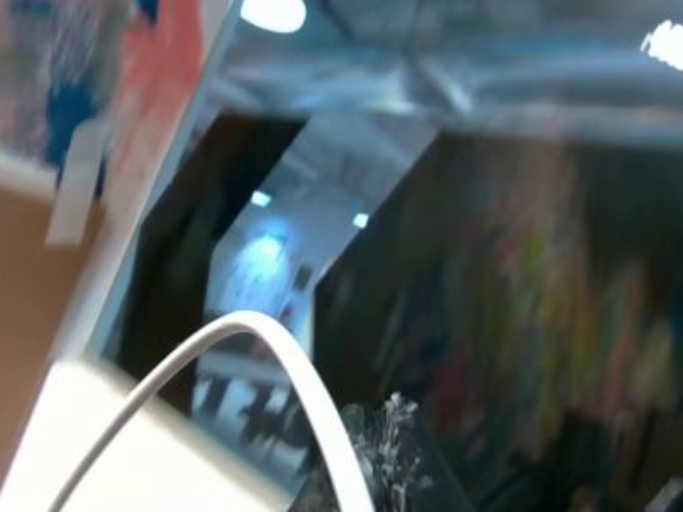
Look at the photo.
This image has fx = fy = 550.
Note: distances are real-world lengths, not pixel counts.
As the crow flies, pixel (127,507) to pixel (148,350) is 245mm.
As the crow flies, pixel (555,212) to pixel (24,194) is 751mm.
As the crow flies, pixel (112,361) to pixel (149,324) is 81mm.
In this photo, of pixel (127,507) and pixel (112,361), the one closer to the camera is pixel (127,507).
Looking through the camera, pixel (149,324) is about 873mm away.
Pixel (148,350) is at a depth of 850mm.
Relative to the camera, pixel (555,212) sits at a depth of 757mm.
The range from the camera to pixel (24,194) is 799mm.
